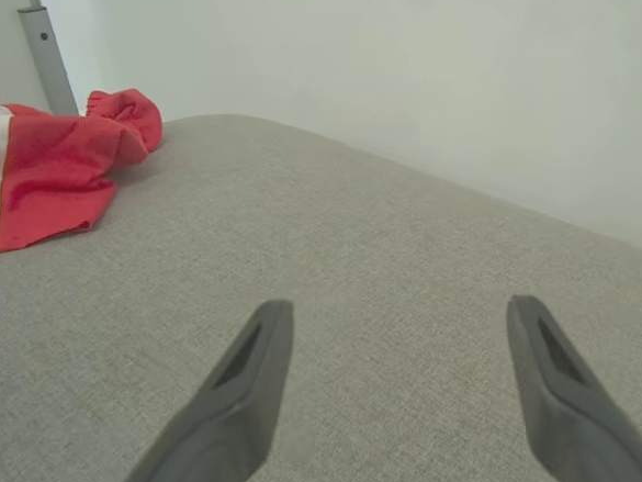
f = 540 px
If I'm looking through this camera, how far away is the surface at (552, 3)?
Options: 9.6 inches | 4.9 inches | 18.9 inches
18.9 inches
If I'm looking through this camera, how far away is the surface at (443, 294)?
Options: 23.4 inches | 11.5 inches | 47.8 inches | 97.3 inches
11.5 inches
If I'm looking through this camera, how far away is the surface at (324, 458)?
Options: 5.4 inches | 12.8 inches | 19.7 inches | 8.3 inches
8.3 inches
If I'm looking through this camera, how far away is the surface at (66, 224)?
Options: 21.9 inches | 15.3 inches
15.3 inches
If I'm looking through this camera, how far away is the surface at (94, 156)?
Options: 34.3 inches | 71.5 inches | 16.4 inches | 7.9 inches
16.4 inches
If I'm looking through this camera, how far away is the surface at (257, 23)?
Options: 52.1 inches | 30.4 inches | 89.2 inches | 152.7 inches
30.4 inches
